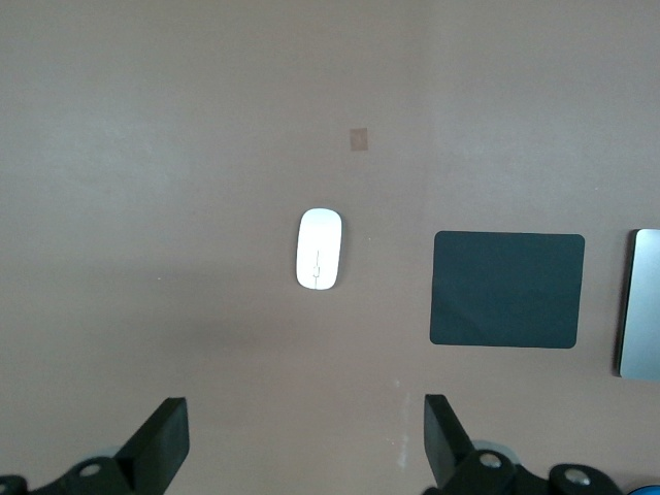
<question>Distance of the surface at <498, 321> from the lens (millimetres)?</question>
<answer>564 millimetres</answer>
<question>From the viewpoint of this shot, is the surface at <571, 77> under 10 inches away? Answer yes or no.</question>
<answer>No</answer>
